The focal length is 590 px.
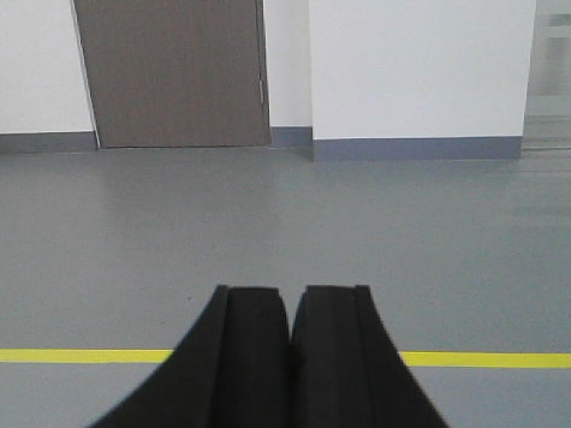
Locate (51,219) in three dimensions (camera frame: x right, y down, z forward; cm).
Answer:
(-91.9, 2.0, 236.8)

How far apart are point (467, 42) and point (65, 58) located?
1.911 metres

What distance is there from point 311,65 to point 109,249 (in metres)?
1.185

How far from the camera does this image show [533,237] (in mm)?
2015

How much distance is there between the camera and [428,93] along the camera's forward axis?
8.594 ft

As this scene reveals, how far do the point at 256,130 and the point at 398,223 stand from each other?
3.648 ft

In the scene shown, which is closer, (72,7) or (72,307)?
(72,307)

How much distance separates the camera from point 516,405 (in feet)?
4.368

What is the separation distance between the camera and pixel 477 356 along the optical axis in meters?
1.484

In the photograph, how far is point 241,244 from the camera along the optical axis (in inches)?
82.00

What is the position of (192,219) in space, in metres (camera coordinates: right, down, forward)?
(-0.353, 0.020, 2.283)

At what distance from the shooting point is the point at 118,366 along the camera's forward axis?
1.533m

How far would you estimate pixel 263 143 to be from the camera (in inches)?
119.52

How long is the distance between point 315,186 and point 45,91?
4.984 ft

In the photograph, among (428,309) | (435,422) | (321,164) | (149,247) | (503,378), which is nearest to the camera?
(435,422)

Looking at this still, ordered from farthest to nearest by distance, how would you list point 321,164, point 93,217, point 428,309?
point 321,164, point 93,217, point 428,309

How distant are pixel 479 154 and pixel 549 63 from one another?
19.76 inches

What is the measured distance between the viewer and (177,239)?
7.021 ft

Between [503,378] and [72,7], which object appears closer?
[503,378]

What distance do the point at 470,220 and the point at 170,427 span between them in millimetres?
2180

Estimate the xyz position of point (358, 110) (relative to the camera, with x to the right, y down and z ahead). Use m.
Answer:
(0.333, -0.473, 2.678)

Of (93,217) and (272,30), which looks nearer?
(93,217)

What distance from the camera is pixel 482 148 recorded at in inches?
106.52
